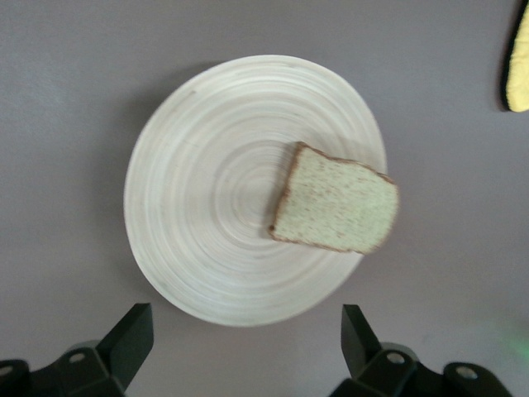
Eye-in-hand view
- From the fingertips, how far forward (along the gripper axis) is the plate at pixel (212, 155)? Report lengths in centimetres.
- 18.3 centimetres forward.
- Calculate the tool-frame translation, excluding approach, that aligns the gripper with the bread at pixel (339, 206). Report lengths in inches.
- Go 3.8 inches to the right and 1.5 inches up.
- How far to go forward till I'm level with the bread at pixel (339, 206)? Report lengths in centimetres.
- 22.5 centimetres ahead.
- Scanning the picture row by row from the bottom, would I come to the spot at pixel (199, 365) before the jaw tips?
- Yep.
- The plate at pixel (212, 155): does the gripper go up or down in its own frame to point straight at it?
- You'd move up.
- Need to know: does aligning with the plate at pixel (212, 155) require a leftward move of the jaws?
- Yep
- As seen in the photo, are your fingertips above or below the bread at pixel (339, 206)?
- In the photo, the fingertips are below the bread at pixel (339, 206).
